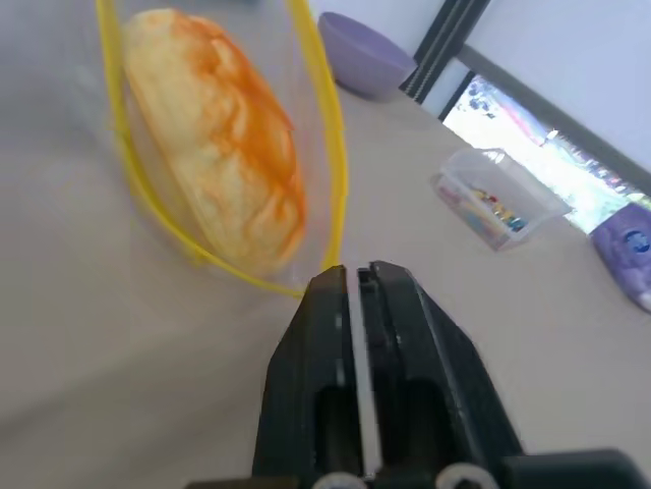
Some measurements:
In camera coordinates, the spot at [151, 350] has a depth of 15 cm.
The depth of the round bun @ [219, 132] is 14 cm.
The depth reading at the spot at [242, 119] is 14 cm.
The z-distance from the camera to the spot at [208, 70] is 13 cm.
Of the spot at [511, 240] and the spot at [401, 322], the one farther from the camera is the spot at [511, 240].
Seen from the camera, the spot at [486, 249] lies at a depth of 33 cm.
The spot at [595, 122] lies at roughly 60 cm from the camera.
